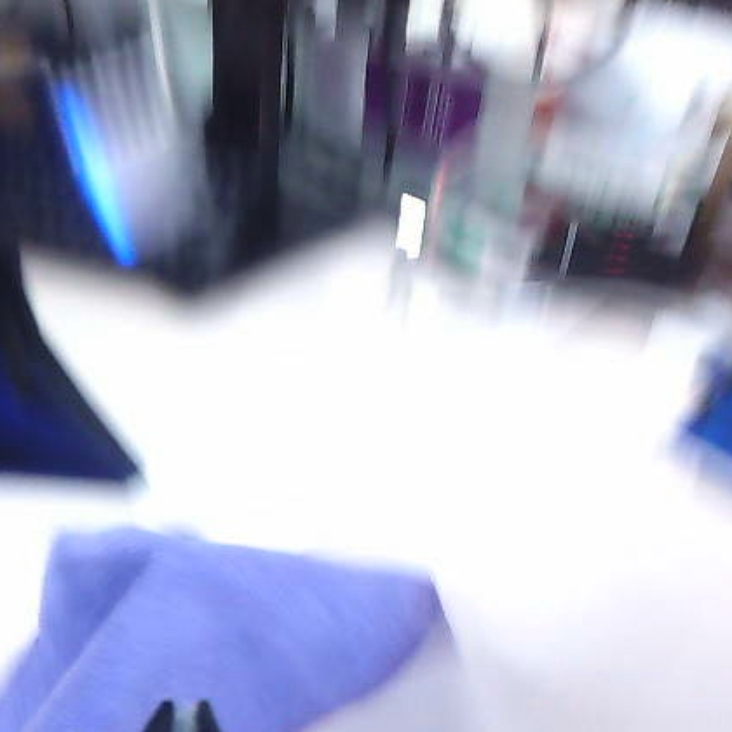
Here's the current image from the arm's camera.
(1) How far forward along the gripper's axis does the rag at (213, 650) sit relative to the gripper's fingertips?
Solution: Around 16.9 centimetres forward.
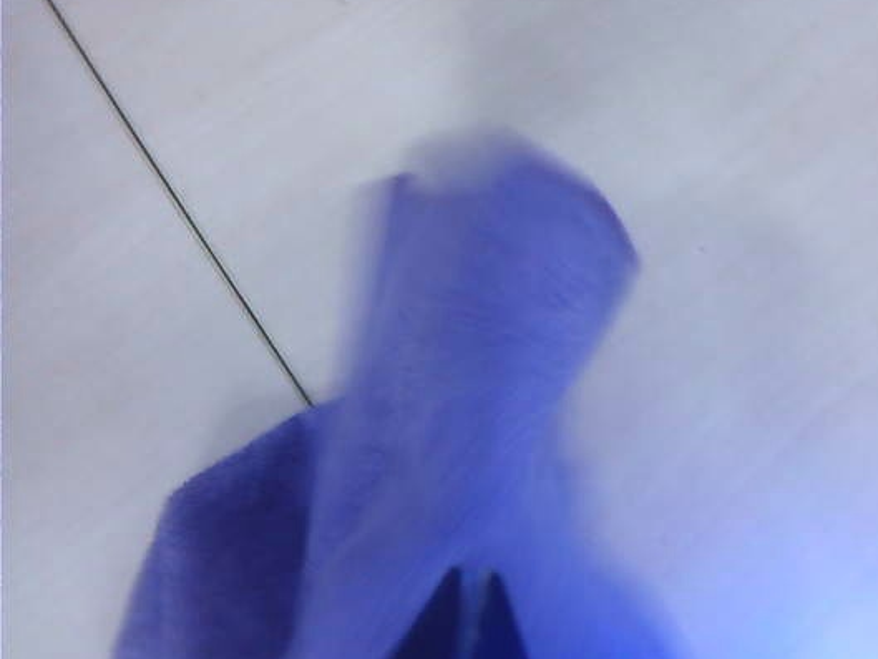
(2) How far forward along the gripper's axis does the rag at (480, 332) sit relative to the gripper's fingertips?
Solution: Around 17.2 centimetres forward.
